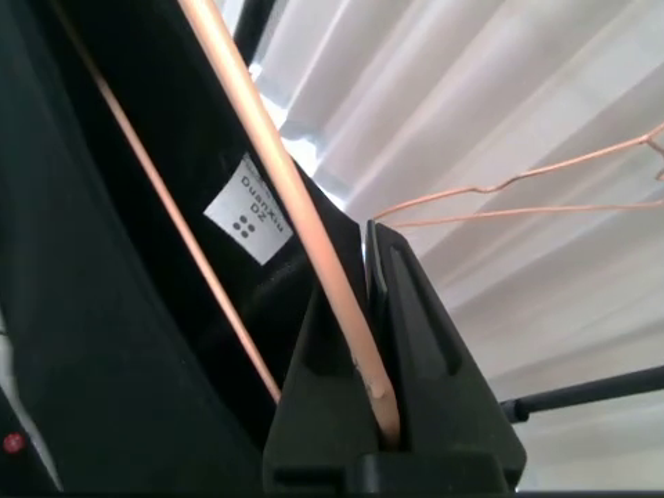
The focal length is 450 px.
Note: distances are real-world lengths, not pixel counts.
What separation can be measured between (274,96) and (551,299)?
3.418 ft

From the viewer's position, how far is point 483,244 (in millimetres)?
1047

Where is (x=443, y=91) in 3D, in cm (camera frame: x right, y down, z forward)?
(25.2, -35.8, 101.6)

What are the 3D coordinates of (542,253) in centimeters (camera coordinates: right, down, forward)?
(43.4, 1.0, 92.3)

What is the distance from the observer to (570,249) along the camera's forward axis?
0.877 meters

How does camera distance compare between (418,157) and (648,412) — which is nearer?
(648,412)

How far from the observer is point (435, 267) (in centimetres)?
115.4

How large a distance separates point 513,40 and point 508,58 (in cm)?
3.3

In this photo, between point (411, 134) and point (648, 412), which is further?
point (411, 134)

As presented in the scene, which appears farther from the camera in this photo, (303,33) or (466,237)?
(303,33)

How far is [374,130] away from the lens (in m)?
1.214

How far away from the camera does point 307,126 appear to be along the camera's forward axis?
56.33 inches

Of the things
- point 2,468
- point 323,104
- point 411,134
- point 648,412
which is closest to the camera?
point 2,468

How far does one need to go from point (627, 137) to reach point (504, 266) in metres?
0.359

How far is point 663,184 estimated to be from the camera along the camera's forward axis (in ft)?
2.403

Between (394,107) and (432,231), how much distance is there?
0.332 meters

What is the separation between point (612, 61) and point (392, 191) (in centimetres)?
58.9

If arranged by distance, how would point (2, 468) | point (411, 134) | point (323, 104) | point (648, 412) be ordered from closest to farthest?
point (2, 468), point (648, 412), point (411, 134), point (323, 104)

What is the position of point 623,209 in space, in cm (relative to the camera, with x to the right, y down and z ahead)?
(51.2, -7.0, 78.4)

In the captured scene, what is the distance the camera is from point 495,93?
0.919m

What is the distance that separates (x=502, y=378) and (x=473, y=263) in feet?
0.977

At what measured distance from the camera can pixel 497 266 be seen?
3.361ft

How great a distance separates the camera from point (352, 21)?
1.155 m
